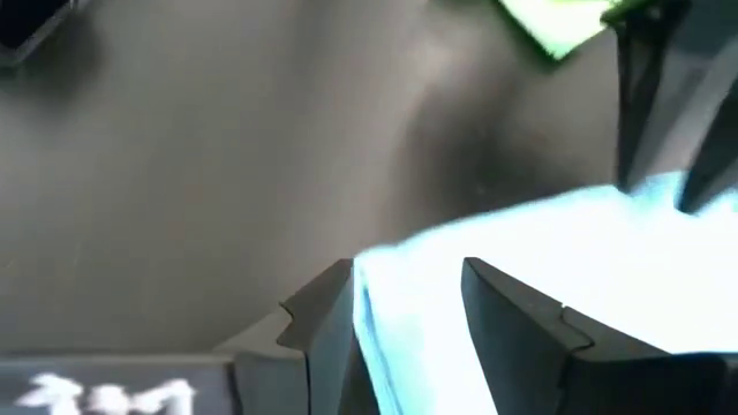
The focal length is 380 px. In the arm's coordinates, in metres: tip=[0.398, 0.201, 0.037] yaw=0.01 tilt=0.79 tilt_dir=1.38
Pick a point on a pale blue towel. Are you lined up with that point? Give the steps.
Pale blue towel: pixel (634, 261)
Spot straight below the gripper: (377, 298)
Offset right in the picture ≈ 0.127 m
Offset up in the picture ≈ 0.023 m
Picture right, in the arm's axes = (cos(yaw), sin(yaw)) = (cos(0.01), sin(0.01)) = (1.000, 0.010)
Picture up, in the arm's axes = (-sin(yaw), cos(yaw)) = (-0.010, 1.000)
Move = offset right × picture right + offset up × picture up = 0.127 × (1.000, 0.010) + 0.023 × (-0.010, 1.000) = (0.127, 0.024) m
New position = tip + move = (0.398, 0.201) + (0.127, 0.024) = (0.525, 0.225) m
Distance to move = √(0.127² + 0.024²) = 0.129 m
Lined up (within 0.02 m)? 0.129 ≥ 0.02, so no
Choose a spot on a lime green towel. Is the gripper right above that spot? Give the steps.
Lime green towel: pixel (559, 22)
Spot straight below the gripper: (377, 298)
Offset right in the picture ≈ 0.103 m
Offset up in the picture ≈ 0.155 m
Picture right, in the arm's axes = (cos(yaw), sin(yaw)) = (cos(0.01), sin(0.01)) = (1.000, 0.010)
Picture up, in the arm's axes = (-sin(yaw), cos(yaw)) = (-0.010, 1.000)
Move = offset right × picture right + offset up × picture up = 0.103 × (1.000, 0.010) + 0.155 × (-0.010, 1.000) = (0.101, 0.156) m
New position = tip + move = (0.398, 0.201) + (0.101, 0.156) = (0.499, 0.357) m
Distance to move = √(0.101² + 0.156²) = 0.186 m
Lined up (within 0.02 m)? 0.186 ≥ 0.02, so no
